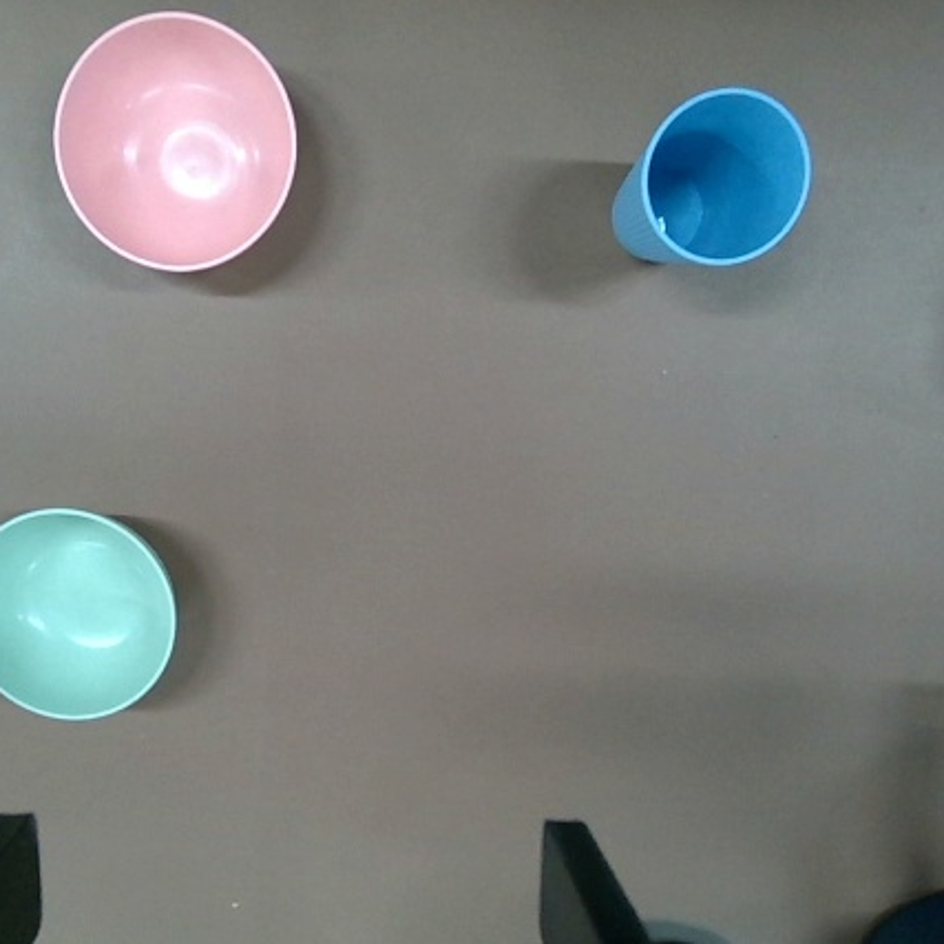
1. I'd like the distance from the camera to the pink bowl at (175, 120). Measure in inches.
Somewhere near 19.9 inches.
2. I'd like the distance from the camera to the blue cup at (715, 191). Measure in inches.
Somewhere near 19.6 inches.
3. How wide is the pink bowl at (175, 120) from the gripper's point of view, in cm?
Looks like 13.4 centimeters.
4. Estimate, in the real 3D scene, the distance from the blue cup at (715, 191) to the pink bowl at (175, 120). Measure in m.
Around 0.320 meters.
